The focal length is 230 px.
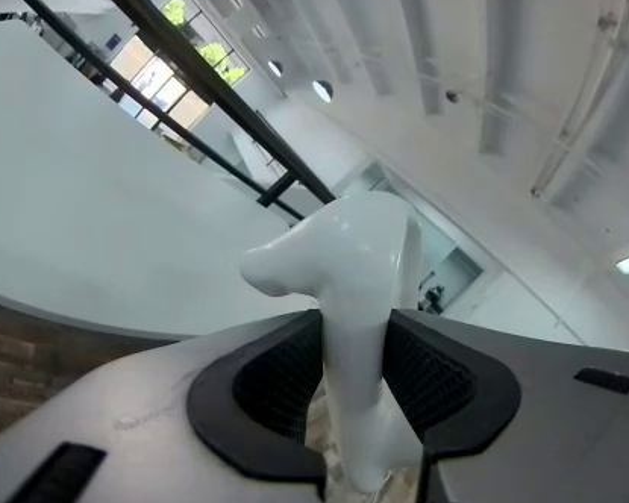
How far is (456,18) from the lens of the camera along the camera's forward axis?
7.111ft

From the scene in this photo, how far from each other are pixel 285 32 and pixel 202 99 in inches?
166.58

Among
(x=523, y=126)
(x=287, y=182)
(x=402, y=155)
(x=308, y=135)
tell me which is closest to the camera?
(x=287, y=182)

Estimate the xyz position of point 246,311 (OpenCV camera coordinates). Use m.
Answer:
(-0.171, 0.153, 0.585)

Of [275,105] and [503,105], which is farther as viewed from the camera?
[275,105]

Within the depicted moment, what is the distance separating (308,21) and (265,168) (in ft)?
16.66

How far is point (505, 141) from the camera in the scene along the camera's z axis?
357.1 centimetres

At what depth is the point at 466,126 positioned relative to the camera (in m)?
4.39

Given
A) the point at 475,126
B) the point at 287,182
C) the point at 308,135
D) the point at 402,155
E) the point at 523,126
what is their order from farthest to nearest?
1. the point at 308,135
2. the point at 402,155
3. the point at 475,126
4. the point at 523,126
5. the point at 287,182

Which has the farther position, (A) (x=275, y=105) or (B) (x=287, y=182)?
(A) (x=275, y=105)

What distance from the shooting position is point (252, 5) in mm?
4880

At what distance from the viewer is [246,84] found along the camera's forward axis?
25.674 ft

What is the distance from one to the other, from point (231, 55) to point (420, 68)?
25.899 ft

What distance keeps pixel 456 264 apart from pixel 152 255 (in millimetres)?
8337

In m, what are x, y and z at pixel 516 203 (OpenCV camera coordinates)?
(4.435, -0.860, 3.872)

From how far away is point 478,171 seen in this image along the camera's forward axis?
444.8 centimetres

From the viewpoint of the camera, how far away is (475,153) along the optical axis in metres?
4.51

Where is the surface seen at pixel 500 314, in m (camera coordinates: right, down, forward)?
(3.486, 1.391, 3.629)

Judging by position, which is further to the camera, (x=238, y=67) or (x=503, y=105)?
(x=238, y=67)

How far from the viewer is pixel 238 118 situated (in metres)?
0.98

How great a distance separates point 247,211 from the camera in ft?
3.50

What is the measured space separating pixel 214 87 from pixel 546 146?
519.4cm

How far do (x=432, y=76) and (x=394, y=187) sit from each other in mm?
4212
